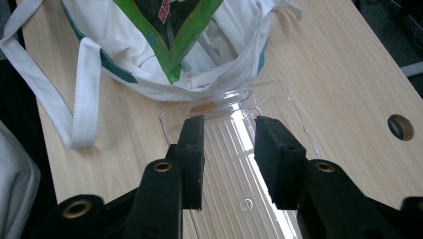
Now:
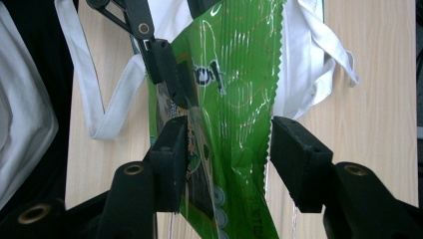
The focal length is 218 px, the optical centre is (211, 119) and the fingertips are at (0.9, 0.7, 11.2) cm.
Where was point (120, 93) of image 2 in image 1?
[82, 82]
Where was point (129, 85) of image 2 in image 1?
[89, 72]
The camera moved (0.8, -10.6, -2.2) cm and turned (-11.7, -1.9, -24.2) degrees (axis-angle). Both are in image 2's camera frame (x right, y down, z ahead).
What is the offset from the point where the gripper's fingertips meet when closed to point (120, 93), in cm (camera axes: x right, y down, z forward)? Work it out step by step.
Same point in image 1: (82, 82)
Lens distortion: small
With the camera's turn undone = (82, 82) rotated by (11.7, 1.9, 24.2) degrees = (119, -17)
Shift in y = -17 − 93 = -110 px
Pixels from centre = -17 − 119 = -136 px
Depth = (focal length × move down − pixels from centre × move ahead) ÷ shift = (218 × (-10.6) − (-136) × (-2.2)) ÷ (-110) = (-2310.8 − 299.2) ÷ (-110) = -2610 ÷ (-110) = 23.7 cm
Right of the camera = (x − centre x) × depth ÷ focal length = (120 − 211) × 23.7 ÷ 218 = -9.9 cm
Down from the camera = (y − centre y) × depth ÷ focal length = (93 − 119) × 23.7 ÷ 218 = -2.8 cm
From the fingertips = (right, down, depth) − fingertips = (-9.9, -2.8, 23.7) − (0.9, 0.7, 11.2) = (-10.8, -3.5, 12.5) cm
Between the fingers? no
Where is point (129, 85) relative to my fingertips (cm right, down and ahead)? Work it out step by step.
Same point in image 1: (89, 72)
Lens distortion: small
With the camera's turn undone = (89, 72) rotated by (11.7, 1.9, 24.2) degrees = (129, -25)
Shift in y = -25 − 85 = -110 px
Pixels from centre = -25 − 119 = -144 px
Depth = (focal length × move down − pixels from centre × move ahead) ÷ shift = (218 × (-10.6) − (-144) × (-2.2)) ÷ (-110) = (-2310.8 − 316.8) ÷ (-110) = -2627.6 ÷ (-110) = 23.9 cm
Right of the camera = (x − centre x) × depth ÷ focal length = (129 − 211) × 23.9 ÷ 218 = -9.0 cm
Down from the camera = (y − centre y) × depth ÷ focal length = (85 − 119) × 23.9 ÷ 218 = -3.7 cm
From the fingertips = (right, down, depth) − fingertips = (-9.0, -3.7, 23.9) − (0.9, 0.7, 11.2) = (-9.9, -4.4, 12.7) cm
Between the fingers? no
